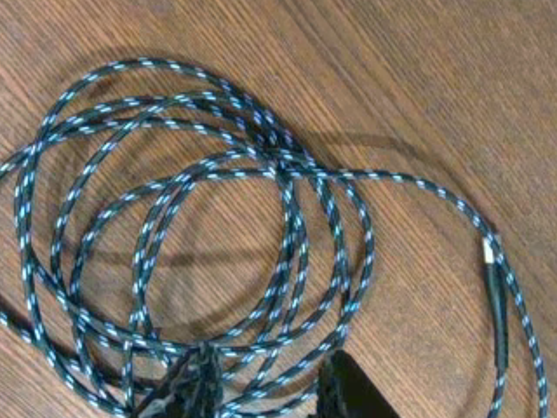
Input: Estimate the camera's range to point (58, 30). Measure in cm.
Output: 22.0 centimeters
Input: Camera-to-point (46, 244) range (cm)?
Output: 23.1 centimeters
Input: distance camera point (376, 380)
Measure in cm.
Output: 27.3 centimeters
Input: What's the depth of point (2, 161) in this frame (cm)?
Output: 22.2 centimeters
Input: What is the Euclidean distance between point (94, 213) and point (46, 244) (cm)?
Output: 2.3 centimeters
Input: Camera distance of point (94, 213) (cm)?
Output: 23.3 centimeters
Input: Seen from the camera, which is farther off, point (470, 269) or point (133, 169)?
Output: point (470, 269)
